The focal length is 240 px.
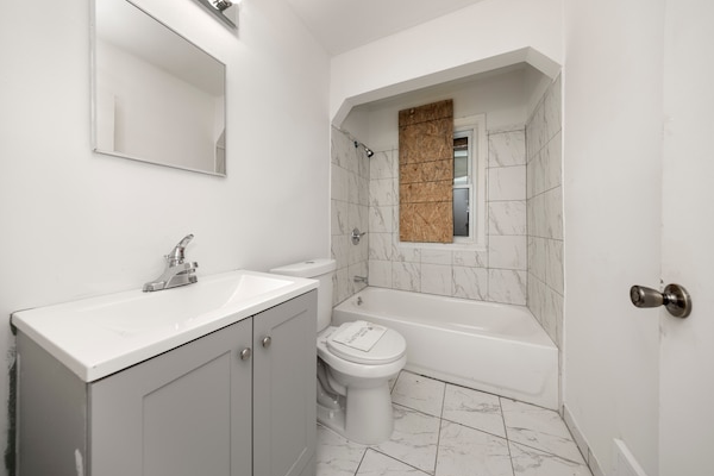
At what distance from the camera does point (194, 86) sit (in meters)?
1.02

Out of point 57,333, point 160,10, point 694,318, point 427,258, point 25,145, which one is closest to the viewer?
point 694,318

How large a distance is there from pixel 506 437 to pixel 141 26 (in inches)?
92.3

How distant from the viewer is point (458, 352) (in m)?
1.62

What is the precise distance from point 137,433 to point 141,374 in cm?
11

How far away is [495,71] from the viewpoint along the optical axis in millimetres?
2050

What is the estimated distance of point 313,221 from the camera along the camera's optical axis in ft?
5.78

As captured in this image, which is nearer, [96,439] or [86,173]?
[96,439]

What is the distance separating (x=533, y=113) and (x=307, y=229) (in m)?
1.92

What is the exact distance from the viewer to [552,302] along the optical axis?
1.48 meters

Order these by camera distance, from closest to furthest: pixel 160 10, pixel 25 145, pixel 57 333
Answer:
pixel 57 333, pixel 25 145, pixel 160 10

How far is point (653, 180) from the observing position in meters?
0.70

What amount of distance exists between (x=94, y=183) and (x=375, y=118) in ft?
8.00

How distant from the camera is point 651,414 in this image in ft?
2.38

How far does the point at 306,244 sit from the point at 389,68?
1.39m

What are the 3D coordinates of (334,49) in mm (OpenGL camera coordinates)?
(-169, 1466, -1854)

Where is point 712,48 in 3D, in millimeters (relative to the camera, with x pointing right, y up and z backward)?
(549, 294, -363)

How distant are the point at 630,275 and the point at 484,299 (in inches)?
57.1

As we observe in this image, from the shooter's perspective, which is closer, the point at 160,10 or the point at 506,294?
the point at 160,10

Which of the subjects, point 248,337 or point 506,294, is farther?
point 506,294

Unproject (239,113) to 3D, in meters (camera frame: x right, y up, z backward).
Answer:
(-0.58, 0.62, -1.20)

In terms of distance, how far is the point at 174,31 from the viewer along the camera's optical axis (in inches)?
37.0

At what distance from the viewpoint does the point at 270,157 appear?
4.54 ft
